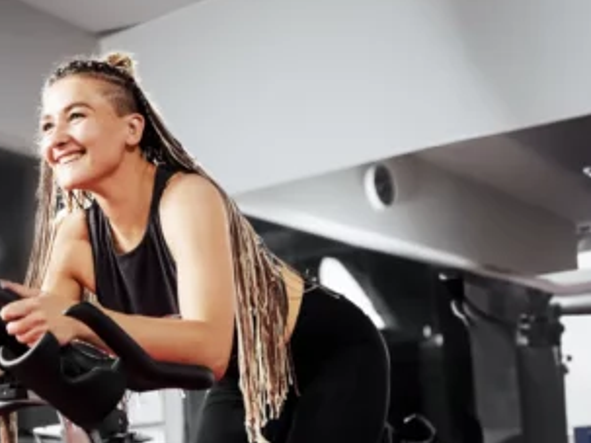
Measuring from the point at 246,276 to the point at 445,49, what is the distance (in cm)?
244

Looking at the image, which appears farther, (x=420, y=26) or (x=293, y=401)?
(x=420, y=26)

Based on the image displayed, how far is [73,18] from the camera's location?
4.91 meters

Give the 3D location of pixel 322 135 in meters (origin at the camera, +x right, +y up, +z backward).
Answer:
(0.09, 0.30, -4.27)

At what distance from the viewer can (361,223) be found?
405 cm

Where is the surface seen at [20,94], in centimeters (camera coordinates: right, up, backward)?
(-112, 52, -490)

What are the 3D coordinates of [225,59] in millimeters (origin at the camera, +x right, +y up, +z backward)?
(-262, 602, -4546)

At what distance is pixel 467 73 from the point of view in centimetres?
397

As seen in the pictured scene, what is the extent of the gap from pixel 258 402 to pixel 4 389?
1.27 ft

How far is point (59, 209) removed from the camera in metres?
1.98

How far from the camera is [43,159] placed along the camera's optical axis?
1.80 metres

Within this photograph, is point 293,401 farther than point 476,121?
No

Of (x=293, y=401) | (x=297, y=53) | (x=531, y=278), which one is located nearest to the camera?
(x=293, y=401)

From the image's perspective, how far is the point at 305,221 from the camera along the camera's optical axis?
425cm

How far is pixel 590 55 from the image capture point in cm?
373

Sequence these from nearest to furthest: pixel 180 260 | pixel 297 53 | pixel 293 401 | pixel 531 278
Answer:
1. pixel 180 260
2. pixel 293 401
3. pixel 531 278
4. pixel 297 53

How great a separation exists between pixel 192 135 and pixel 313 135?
1.87 feet

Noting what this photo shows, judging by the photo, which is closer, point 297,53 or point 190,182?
point 190,182

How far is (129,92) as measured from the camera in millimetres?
1789

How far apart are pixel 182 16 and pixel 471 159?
4.62 feet

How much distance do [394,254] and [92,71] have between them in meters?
2.25

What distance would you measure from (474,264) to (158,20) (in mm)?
1752

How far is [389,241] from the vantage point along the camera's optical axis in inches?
155
